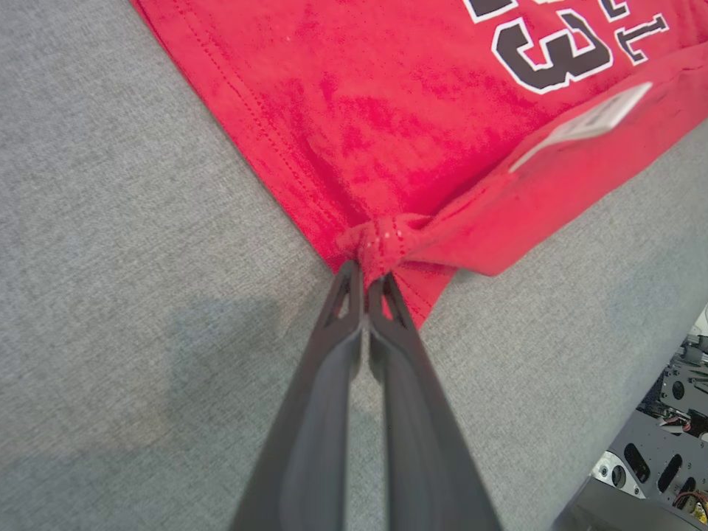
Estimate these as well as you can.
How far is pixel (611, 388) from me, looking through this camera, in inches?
7.8 inches
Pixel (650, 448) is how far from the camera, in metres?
0.467 metres
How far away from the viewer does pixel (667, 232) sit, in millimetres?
212 millimetres
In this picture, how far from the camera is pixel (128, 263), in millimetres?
119 millimetres
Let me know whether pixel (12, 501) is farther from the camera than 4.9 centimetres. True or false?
true
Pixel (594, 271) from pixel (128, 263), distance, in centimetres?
21.3 centimetres
